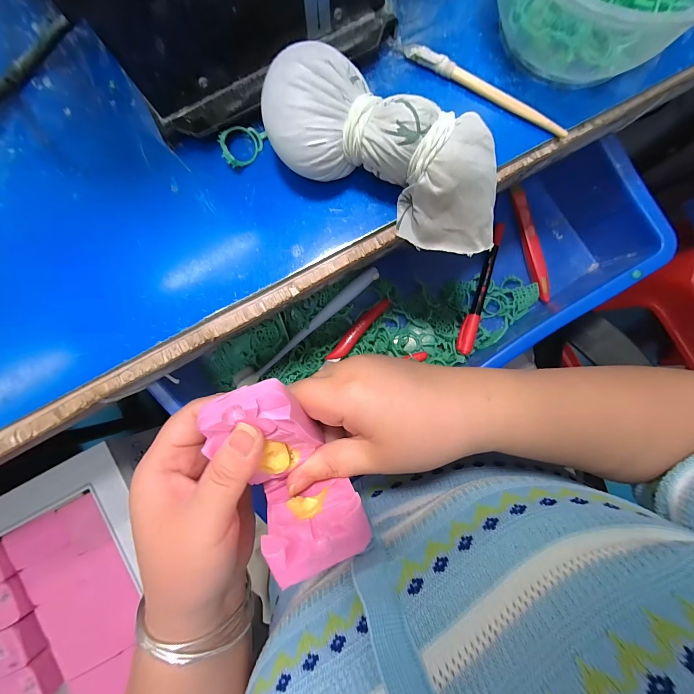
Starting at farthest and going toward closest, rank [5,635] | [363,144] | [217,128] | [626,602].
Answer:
1. [5,635]
2. [217,128]
3. [363,144]
4. [626,602]

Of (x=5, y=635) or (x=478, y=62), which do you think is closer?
(x=478, y=62)

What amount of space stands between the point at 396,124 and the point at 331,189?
5.8 centimetres

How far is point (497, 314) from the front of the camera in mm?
340

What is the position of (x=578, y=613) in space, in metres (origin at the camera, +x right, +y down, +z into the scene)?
(0.091, 0.105, 0.126)

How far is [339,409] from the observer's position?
16.2cm

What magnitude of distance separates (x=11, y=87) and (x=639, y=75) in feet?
1.296

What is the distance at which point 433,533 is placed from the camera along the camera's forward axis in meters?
0.177

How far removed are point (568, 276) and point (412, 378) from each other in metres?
0.273

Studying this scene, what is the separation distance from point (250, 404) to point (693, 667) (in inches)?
7.09

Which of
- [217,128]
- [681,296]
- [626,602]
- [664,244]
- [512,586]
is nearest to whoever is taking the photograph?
[626,602]

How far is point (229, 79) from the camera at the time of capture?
187 millimetres

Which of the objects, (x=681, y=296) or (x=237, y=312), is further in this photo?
(x=681, y=296)

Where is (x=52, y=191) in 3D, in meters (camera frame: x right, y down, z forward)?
(-0.189, -0.099, 0.205)

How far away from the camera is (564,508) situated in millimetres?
163

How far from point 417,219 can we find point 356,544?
6.79 inches

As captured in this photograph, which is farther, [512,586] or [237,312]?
[237,312]

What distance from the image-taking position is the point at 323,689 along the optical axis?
0.144 meters

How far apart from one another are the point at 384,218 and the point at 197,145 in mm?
130

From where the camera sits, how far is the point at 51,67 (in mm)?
210

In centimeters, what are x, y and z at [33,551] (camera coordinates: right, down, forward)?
(-37.7, 24.6, 38.4)

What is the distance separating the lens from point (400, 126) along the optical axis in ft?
0.505

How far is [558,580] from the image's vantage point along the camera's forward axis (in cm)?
13.6
